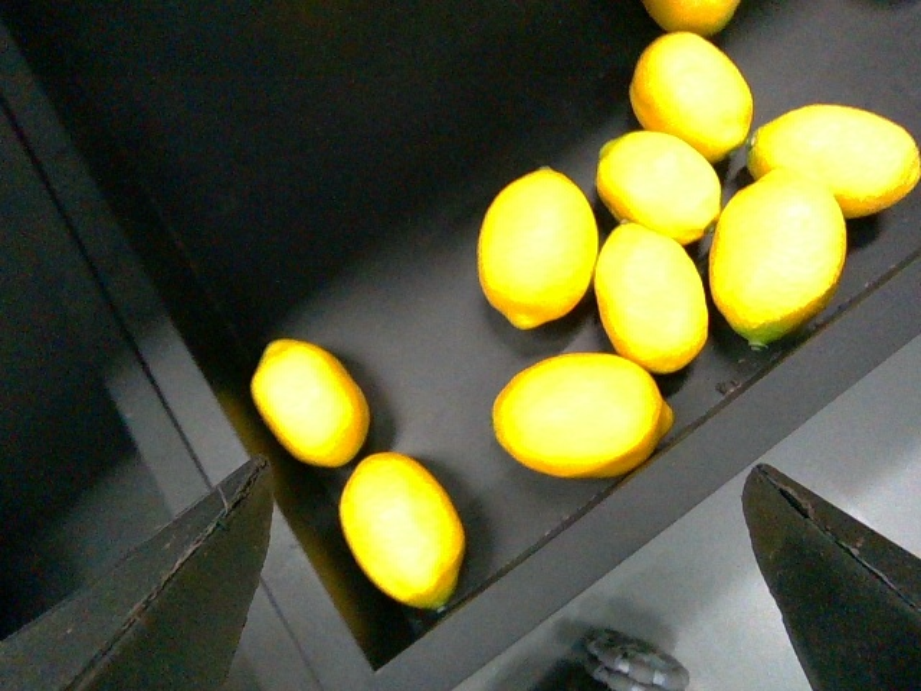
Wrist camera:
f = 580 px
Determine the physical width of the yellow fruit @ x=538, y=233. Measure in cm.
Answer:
6.9 cm
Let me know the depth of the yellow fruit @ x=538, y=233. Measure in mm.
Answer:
296 mm
